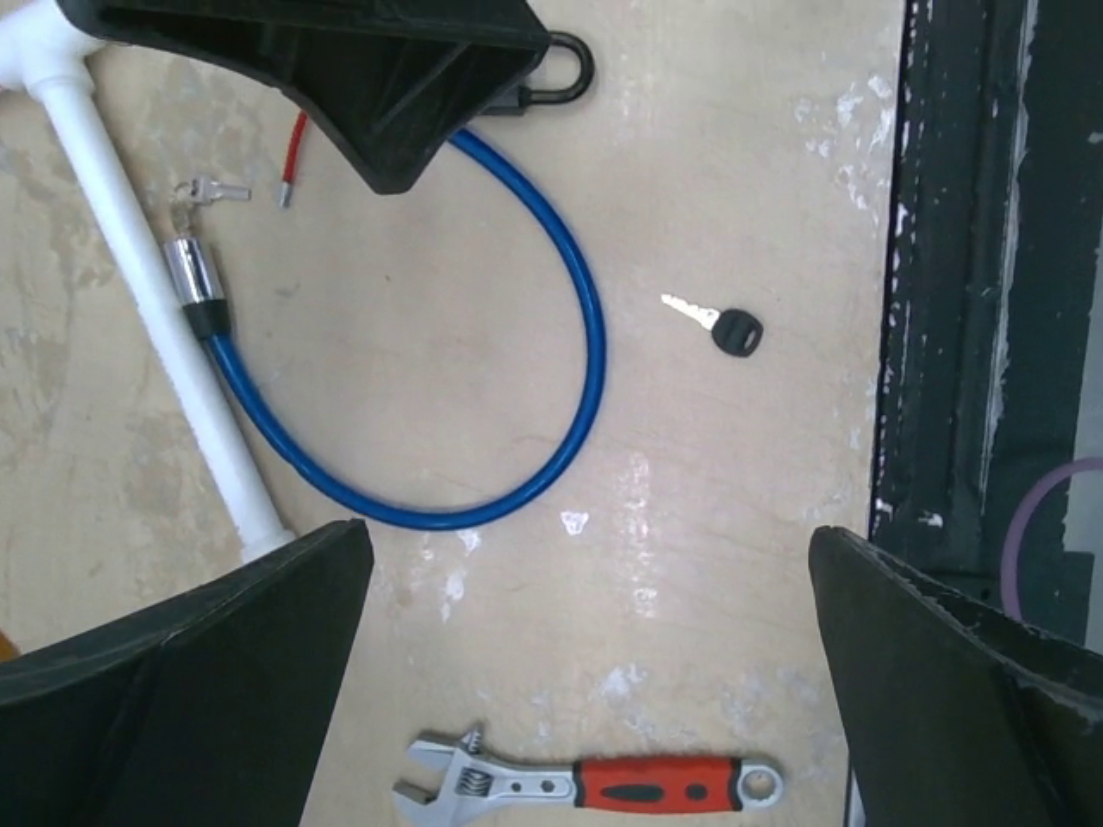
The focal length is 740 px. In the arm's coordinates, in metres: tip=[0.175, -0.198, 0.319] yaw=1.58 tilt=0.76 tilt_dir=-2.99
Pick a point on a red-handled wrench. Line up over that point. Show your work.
Red-handled wrench: at (678, 784)
Going straight down, the gripper lands at: (677, 415)
Offset right in the picture: about 0.004 m
Offset up in the picture: about -0.233 m
Picture right, in the arm's axes = (cos(yaw), sin(yaw)) = (cos(1.58), sin(1.58)) = (-0.009, 1.000)
Picture up, in the arm's axes = (-sin(yaw), cos(yaw)) = (-1.000, -0.009)
Move = offset right * picture right + offset up * picture up = 0.004 * (-0.009, 1.000) + (-0.233) * (-1.000, -0.009) = (0.233, 0.006) m
Goal = tip + move = (0.175, -0.198) + (0.233, 0.006) = (0.408, -0.192) m
Distance to move = sqrt(0.233^2 + 0.006^2) = 0.233 m
Already lined up (within 0.02 m)? 0.233 >= 0.02, so no
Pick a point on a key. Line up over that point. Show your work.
Key: at (735, 326)
Going straight down, the gripper lands at: (677, 415)
Offset right in the picture: about 0.032 m
Offset up in the picture: about 0.054 m
Picture right, in the arm's axes = (cos(yaw), sin(yaw)) = (cos(1.58), sin(1.58)) = (-0.009, 1.000)
Picture up, in the arm's axes = (-sin(yaw), cos(yaw)) = (-1.000, -0.009)
Move = offset right * picture right + offset up * picture up = 0.032 * (-0.009, 1.000) + 0.054 * (-1.000, -0.009) = (-0.054, 0.032) m
Goal = tip + move = (0.175, -0.198) + (-0.054, 0.032) = (0.121, -0.166) m
Distance to move = sqrt((-0.054)^2 + 0.032^2) = 0.063 m
Already lined up (within 0.02 m)? 0.063 >= 0.02, so no
